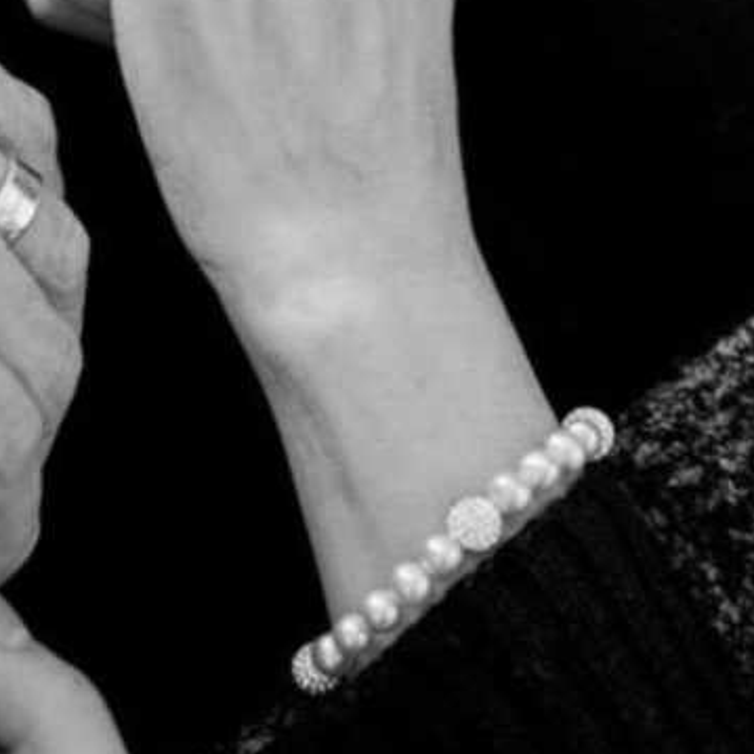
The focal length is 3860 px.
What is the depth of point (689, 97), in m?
0.71
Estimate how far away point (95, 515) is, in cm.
70.5
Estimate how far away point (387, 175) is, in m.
0.68
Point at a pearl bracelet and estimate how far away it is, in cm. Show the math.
Pixel: (454, 551)
Endpoints: (301, 687), (608, 416)
Span in pixels = sqrt((608 - 301)^2 + (687 - 416)^2) = 409 px
Real span ≈ 7.0 cm
Depth = focal length * real span / span in pixels = 3860 * 7.0 / 409 = 66.1 cm
